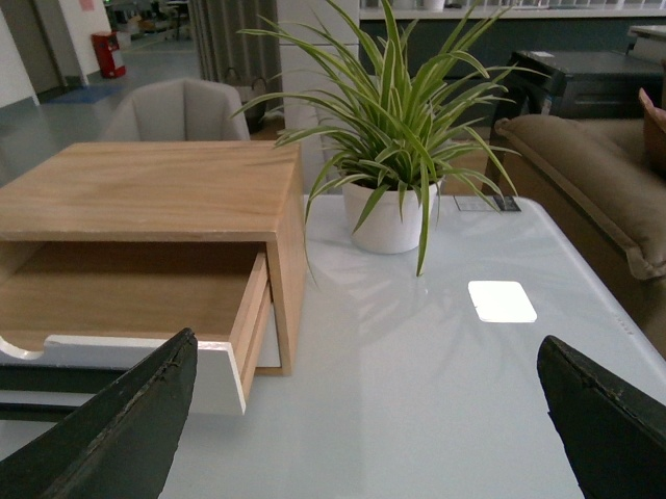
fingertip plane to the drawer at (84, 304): 11 in
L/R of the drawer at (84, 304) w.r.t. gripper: left
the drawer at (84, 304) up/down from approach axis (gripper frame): down: 8 in
